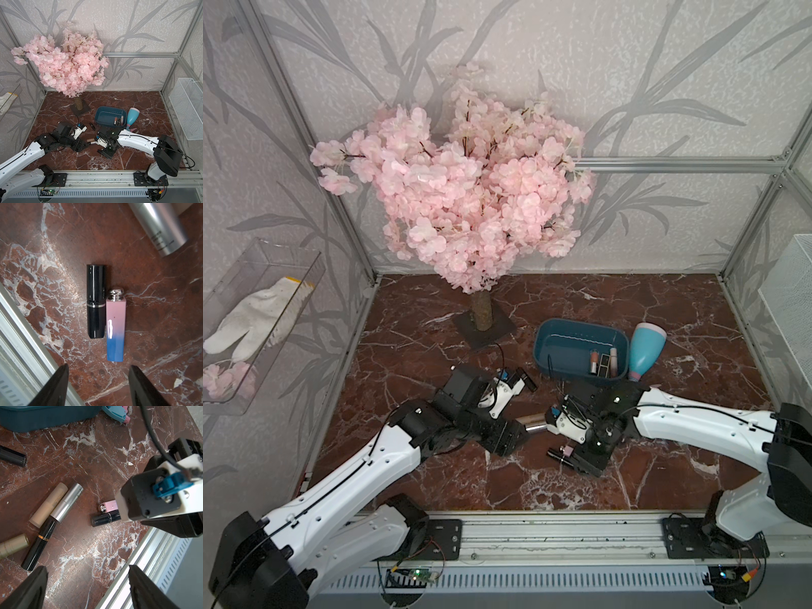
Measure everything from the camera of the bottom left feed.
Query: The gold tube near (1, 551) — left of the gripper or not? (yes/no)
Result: Yes.
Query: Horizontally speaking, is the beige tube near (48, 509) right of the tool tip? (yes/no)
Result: No.
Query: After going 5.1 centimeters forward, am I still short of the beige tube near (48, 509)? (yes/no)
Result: Yes.
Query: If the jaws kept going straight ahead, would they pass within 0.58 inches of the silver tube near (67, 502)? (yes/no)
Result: No.
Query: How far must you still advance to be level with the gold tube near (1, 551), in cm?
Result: The gold tube near (1, 551): 5.6 centimeters.
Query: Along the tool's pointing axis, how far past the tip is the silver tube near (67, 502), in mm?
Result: Close to 122 millimeters.
